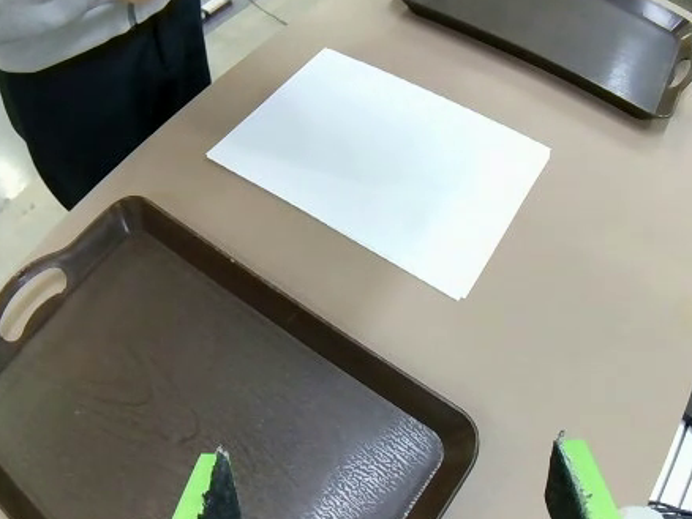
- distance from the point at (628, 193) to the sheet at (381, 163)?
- 268 mm
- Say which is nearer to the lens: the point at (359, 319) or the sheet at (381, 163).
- It's the point at (359, 319).
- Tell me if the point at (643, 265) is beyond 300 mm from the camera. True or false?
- True
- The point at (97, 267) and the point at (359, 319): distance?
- Roughly 247 mm.
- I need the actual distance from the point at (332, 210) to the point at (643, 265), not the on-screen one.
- Approximately 312 mm.
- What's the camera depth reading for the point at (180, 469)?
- Close to 405 mm.
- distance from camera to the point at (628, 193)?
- It's 560 mm away.
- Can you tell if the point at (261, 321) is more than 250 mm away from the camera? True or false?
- True
